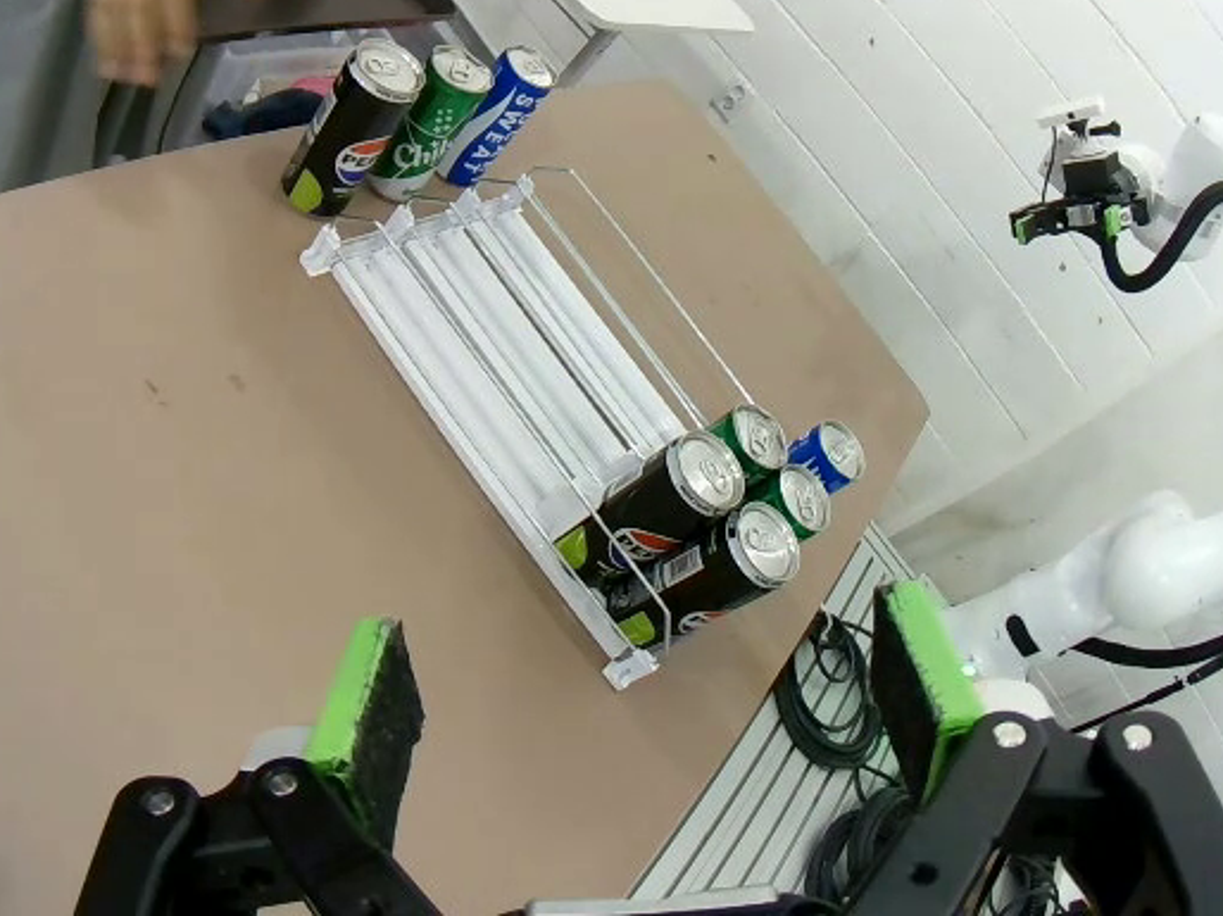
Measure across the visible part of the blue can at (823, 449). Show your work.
Physical size: about 4.9 cm
Endpoints: (807, 433), (852, 478)
Apparent size = sqrt((852 - 807)^2 + (478 - 433)^2) = 64 px
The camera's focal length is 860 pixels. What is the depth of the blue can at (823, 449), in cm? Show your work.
Distance from the camera = focal length * physical size / apparent size = 860 * 4.9 / 64 = 65.8 cm
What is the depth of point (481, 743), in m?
0.48
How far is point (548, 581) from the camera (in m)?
0.58
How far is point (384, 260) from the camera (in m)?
0.63
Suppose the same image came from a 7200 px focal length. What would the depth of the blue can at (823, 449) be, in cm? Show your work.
Distance from the camera = focal length * physical size / apparent size = 7200 * 4.9 / 64 = 551.2 cm
